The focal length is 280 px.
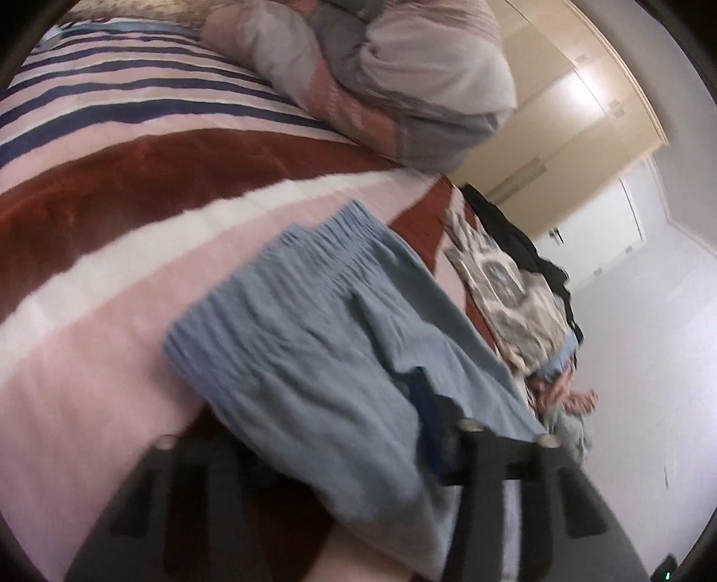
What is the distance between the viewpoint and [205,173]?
0.446ft

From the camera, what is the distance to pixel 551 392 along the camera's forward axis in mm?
351

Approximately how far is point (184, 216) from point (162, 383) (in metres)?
0.08

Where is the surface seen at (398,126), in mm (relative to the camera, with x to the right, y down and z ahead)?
(67, -285, 379)

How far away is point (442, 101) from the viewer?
0.31 metres

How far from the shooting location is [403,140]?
1.349 feet

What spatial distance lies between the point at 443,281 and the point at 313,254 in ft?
0.69

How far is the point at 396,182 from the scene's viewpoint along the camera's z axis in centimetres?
44.8

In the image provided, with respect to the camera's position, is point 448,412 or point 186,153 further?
point 186,153

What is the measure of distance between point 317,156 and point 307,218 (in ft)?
0.46

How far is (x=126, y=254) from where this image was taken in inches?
3.21

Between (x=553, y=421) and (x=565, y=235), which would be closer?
(x=553, y=421)

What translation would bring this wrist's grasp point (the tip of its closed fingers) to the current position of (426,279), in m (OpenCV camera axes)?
(0.046, -0.050, 0.048)

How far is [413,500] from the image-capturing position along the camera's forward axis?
76 millimetres

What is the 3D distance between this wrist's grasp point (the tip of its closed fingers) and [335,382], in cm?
4.1

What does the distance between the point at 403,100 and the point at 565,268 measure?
2.84 m

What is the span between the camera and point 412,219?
375 millimetres

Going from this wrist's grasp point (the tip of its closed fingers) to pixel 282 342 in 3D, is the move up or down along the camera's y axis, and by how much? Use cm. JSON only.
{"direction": "up", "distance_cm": 2.0}

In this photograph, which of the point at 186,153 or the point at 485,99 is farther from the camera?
the point at 485,99

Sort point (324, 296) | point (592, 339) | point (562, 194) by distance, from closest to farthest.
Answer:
point (324, 296)
point (562, 194)
point (592, 339)

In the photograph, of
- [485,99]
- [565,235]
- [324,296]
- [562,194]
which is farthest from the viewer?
[565,235]

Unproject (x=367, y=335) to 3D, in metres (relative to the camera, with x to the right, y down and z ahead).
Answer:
(0.005, 0.016, 0.132)

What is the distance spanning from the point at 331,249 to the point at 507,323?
337 millimetres

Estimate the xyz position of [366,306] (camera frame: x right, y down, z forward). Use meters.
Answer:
(0.004, 0.003, 0.136)

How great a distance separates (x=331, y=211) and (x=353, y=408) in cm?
17.2

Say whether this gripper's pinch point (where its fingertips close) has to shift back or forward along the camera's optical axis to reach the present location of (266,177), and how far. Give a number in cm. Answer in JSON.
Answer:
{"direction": "forward", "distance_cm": 4.8}

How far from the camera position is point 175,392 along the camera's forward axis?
75mm
